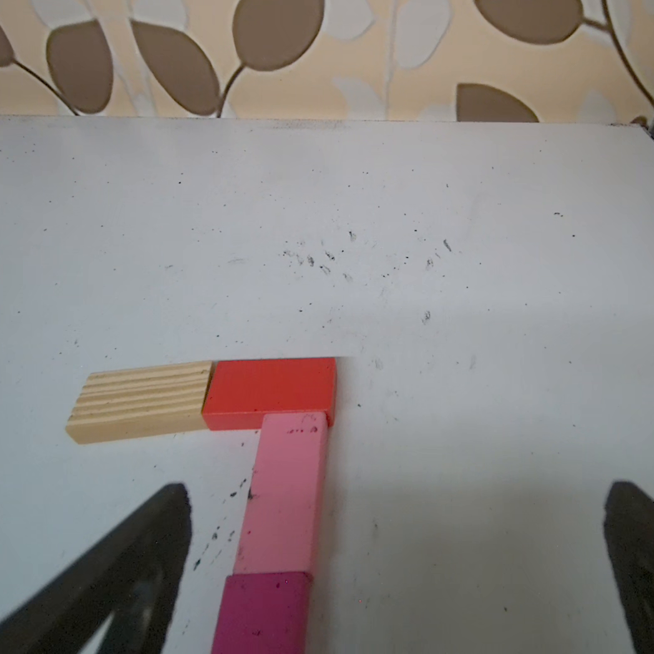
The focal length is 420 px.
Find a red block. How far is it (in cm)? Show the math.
Location: (255, 387)
Opposite edges: (207, 396), (334, 392)
Size in the image = √((334 − 207)² + (396 − 392)²) = 127 px
Real size ≈ 6.5 cm
Depth = focal length × real size ÷ size in the image = 420 × 6.5 ÷ 127 = 21.5 cm
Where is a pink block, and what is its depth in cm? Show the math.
Location: (280, 525)
Opposite edges: (250, 489), (321, 497)
Size in the image = √((321 − 250)² + (497 − 489)²) = 71 px
Real size ≈ 3.1 cm
Depth = focal length × real size ÷ size in the image = 420 × 3.1 ÷ 71 = 18.3 cm
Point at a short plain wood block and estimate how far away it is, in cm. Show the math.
Location: (135, 402)
Opposite edges: (72, 410), (204, 396)
Size in the image = √((204 − 72)² + (410 − 396)²) = 133 px
Real size ≈ 6.3 cm
Depth = focal length × real size ÷ size in the image = 420 × 6.3 ÷ 133 = 19.9 cm
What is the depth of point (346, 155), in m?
0.432
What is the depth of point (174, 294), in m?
0.284
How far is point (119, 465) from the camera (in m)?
0.202
